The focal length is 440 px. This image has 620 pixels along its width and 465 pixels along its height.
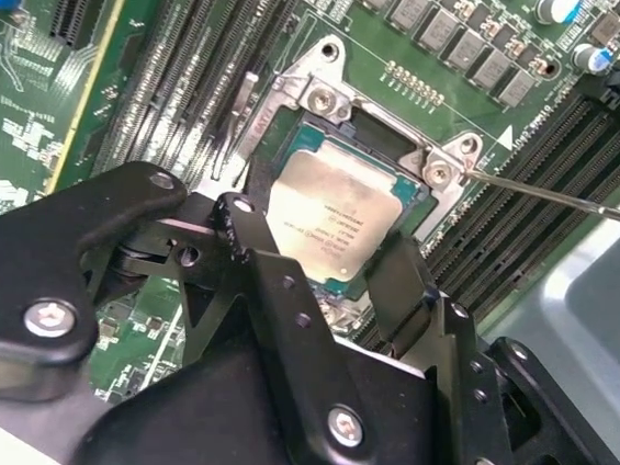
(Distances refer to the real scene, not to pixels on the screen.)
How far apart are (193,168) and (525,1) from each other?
116 millimetres

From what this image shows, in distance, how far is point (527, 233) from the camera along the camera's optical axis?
0.545 feet

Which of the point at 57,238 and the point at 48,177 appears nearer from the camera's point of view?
the point at 57,238

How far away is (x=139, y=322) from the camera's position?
0.18 meters

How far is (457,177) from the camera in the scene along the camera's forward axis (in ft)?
0.50

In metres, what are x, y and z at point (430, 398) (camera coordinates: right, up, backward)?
(0.024, -0.033, -0.086)

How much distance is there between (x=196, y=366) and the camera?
0.07 metres

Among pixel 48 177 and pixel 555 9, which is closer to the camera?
pixel 555 9

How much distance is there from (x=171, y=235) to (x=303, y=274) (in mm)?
34

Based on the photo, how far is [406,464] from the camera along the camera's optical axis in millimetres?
69

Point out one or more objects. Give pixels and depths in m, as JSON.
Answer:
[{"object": "cpu", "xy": [335, 213], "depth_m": 0.152}, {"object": "socket", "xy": [329, 100], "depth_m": 0.136}]

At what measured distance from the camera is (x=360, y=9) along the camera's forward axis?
0.13 m

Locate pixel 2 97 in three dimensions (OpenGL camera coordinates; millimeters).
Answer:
(-99, 44, -137)

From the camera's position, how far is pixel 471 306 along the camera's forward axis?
182mm

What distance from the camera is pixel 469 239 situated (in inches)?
6.55

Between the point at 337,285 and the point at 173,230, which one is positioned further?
the point at 337,285

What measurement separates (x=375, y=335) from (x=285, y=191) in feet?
0.26

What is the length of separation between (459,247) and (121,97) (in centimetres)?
13.0
